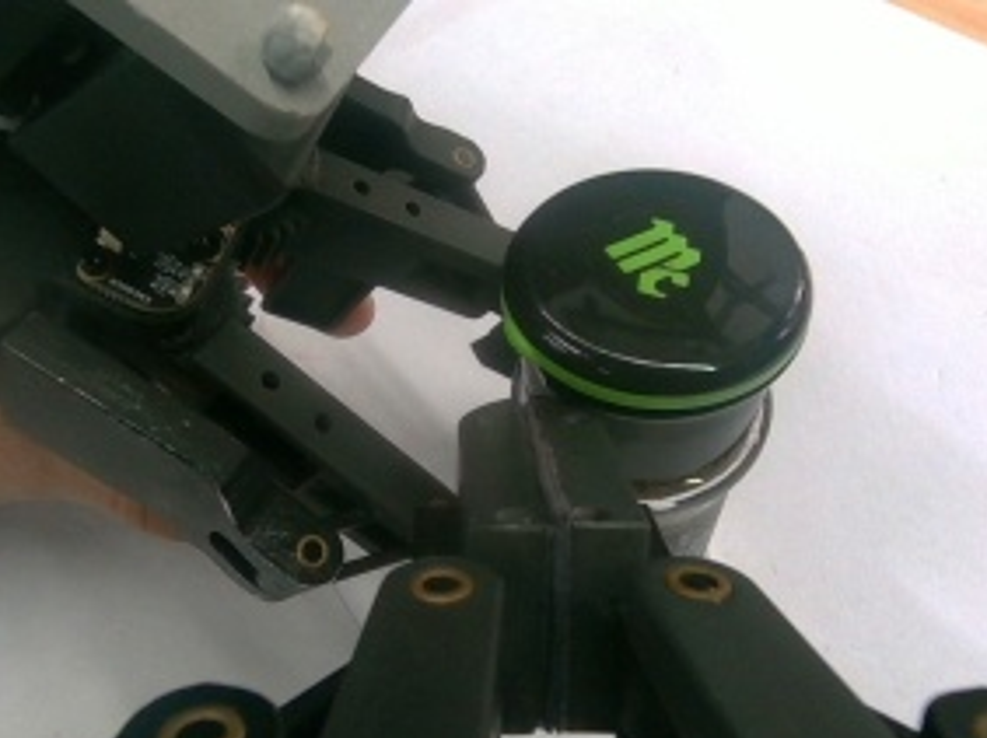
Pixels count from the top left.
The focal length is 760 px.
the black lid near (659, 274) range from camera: 10.1cm
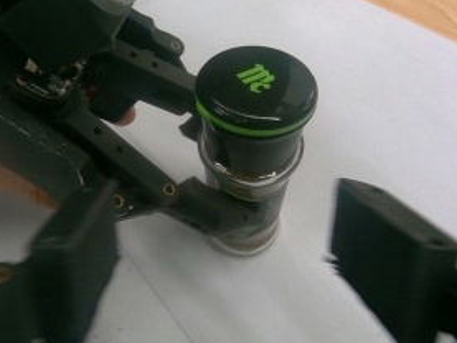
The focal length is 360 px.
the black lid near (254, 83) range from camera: 11.8cm
